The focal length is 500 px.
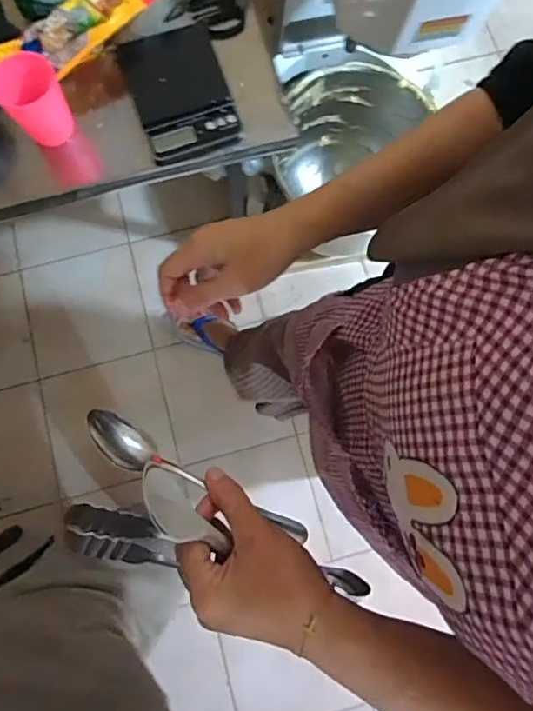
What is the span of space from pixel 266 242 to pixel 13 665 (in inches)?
15.26

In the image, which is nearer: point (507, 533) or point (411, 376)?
point (507, 533)

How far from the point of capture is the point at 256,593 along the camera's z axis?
32.5cm

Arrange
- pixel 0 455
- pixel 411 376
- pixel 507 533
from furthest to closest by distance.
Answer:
1. pixel 0 455
2. pixel 411 376
3. pixel 507 533

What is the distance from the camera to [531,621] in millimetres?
207

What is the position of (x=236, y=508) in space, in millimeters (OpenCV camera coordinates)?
(-22, 95, 354)

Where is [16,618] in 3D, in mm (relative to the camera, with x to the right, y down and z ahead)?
(-235, 235, 504)

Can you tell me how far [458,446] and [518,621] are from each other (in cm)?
6.3

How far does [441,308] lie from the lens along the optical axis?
243 millimetres

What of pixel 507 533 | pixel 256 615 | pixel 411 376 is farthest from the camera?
pixel 256 615

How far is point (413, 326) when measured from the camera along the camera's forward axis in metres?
0.264

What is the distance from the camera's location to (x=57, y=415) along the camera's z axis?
4.165ft

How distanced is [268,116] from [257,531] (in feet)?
2.043

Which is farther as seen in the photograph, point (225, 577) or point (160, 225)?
point (160, 225)

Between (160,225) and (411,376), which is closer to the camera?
(411,376)

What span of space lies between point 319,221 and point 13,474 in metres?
1.231

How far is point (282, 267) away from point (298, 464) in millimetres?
1016

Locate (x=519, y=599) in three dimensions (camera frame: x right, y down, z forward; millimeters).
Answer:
(93, 86, 212)

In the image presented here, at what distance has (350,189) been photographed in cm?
35.6

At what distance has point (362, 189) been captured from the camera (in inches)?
14.02

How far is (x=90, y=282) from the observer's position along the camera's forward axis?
4.495 ft

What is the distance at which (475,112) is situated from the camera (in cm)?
33.8

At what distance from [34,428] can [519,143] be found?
4.442 ft
